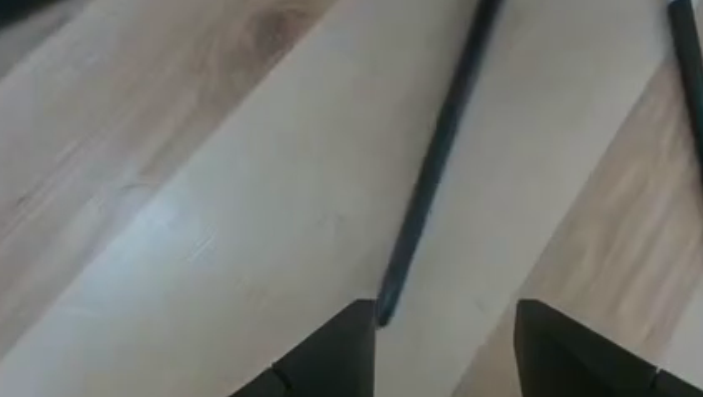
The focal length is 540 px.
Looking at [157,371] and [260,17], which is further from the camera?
[260,17]

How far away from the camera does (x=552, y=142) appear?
154mm

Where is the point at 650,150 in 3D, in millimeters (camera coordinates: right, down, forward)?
(93, -15, 159)

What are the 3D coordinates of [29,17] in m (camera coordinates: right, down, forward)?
(-0.077, -0.043, 0.139)

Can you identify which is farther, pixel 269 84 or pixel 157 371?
pixel 269 84

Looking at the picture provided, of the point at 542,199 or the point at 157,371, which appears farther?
the point at 542,199

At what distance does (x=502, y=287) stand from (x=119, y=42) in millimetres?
116

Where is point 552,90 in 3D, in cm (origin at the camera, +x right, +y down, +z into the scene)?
(6.0, -3.2, 15.8)

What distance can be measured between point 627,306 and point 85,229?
0.142 metres

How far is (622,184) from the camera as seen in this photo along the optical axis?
155mm

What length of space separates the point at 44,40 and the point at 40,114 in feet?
0.061

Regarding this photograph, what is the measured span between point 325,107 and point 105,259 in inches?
2.54

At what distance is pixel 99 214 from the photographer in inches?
5.16

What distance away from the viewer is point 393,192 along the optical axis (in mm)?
143

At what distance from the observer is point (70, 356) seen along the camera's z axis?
123 millimetres

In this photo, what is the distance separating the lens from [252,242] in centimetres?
13.5

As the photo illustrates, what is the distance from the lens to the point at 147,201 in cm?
13.3

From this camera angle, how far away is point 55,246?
5.04 inches

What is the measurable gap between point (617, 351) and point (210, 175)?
99 millimetres

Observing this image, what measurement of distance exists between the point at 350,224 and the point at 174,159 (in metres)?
0.046

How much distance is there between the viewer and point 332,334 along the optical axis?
86mm
